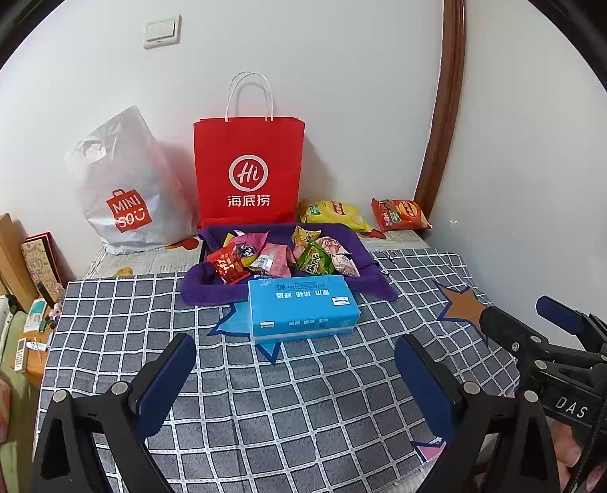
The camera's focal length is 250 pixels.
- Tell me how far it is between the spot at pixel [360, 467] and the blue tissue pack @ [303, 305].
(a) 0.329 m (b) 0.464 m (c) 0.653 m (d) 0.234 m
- (d)
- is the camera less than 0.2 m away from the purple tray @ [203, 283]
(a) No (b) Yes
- (a)
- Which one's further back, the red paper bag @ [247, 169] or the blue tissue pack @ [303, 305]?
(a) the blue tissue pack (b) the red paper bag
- (b)
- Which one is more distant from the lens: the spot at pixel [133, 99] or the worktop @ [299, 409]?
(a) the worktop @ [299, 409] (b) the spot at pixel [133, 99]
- (b)
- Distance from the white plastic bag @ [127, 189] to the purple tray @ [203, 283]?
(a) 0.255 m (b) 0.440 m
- (a)
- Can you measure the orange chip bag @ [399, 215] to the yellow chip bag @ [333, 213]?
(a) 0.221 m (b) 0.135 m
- (a)
